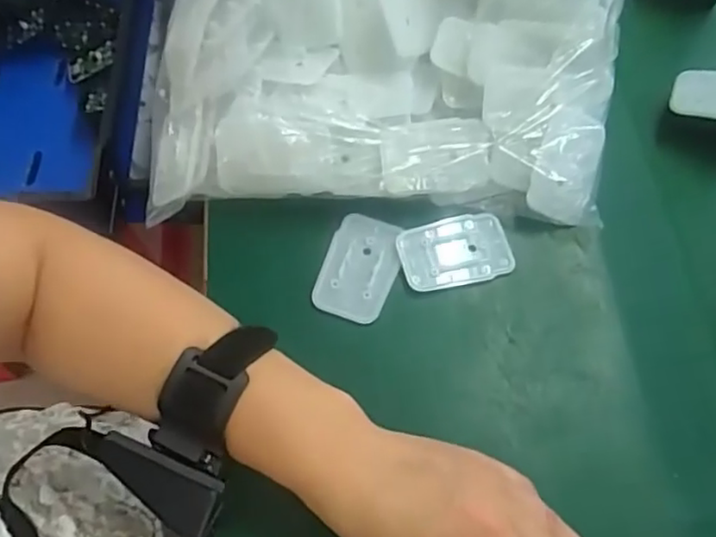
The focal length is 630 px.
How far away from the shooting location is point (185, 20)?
1.285 feet

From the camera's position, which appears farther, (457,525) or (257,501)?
(257,501)

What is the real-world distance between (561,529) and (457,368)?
4.00 inches

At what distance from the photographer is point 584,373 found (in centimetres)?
36.2

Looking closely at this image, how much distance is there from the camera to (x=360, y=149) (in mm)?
384

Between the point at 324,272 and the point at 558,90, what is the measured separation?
0.604ft

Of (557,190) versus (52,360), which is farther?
(557,190)

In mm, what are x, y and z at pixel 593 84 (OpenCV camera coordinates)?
(149, -117, 403)

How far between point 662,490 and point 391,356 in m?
0.161

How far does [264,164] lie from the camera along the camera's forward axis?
38.4 centimetres

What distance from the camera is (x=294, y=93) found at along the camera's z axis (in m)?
0.403

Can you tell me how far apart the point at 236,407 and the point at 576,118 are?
0.884ft

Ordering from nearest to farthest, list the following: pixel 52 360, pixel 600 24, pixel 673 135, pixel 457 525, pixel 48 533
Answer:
pixel 457 525 → pixel 52 360 → pixel 48 533 → pixel 600 24 → pixel 673 135

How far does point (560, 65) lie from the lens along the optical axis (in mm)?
391

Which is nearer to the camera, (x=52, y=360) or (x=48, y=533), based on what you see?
(x=52, y=360)

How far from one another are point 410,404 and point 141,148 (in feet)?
1.607

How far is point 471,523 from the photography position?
271mm

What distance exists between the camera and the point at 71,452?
438 mm

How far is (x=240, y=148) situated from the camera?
38.1 cm

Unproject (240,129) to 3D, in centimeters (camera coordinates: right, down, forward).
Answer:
(-7.0, -8.3, 37.8)

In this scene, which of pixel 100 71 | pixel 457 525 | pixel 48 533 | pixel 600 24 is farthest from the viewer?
pixel 100 71

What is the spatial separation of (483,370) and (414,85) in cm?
18.8

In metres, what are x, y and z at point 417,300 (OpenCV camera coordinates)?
(0.036, 0.020, 0.385)
